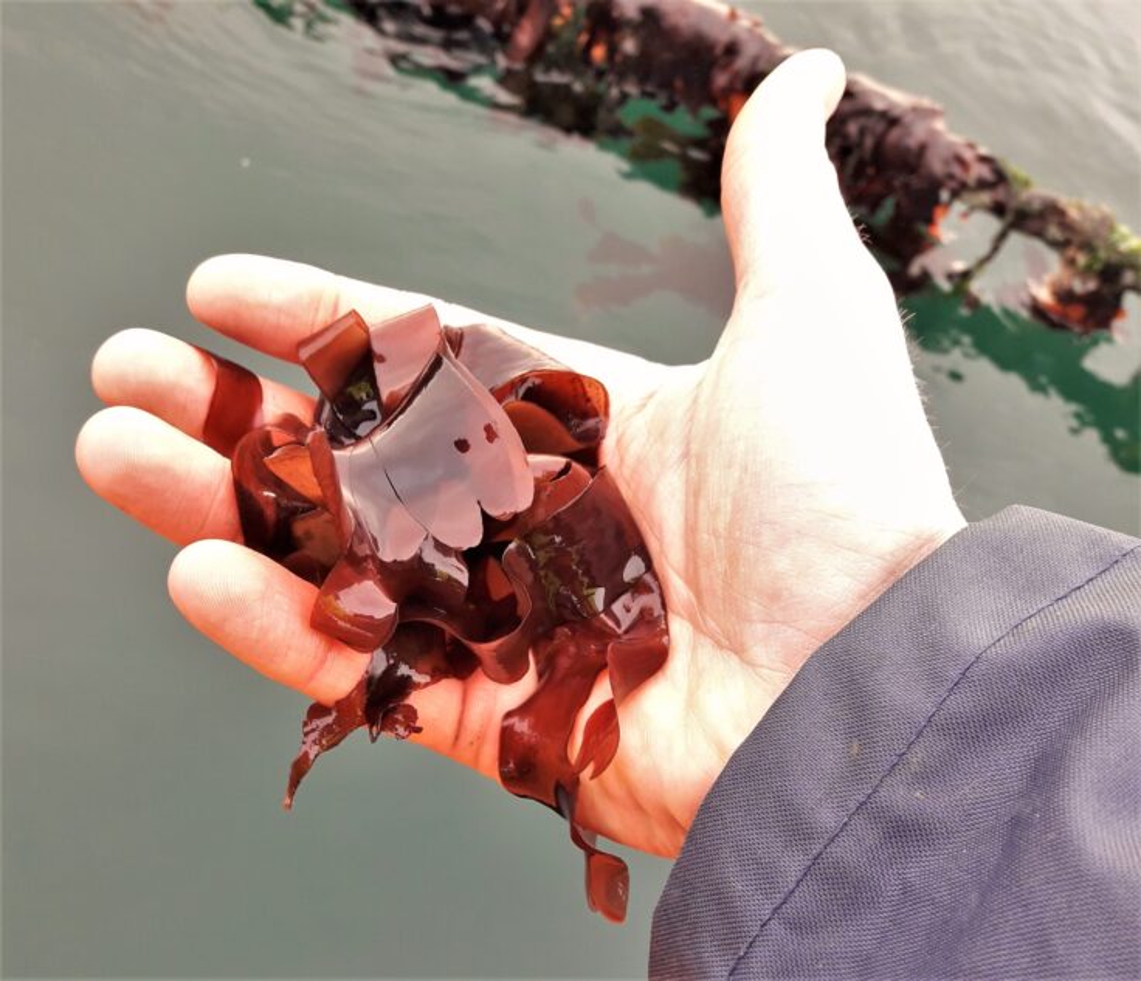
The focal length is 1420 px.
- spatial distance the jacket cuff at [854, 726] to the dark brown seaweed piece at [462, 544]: 9 cm
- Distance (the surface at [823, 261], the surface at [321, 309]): 13 cm
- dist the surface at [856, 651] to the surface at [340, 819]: 15 cm
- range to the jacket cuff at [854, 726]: 26 cm
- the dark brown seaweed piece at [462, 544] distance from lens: 30 cm
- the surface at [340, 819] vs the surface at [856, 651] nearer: the surface at [856, 651]
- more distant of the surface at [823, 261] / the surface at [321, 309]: the surface at [321, 309]
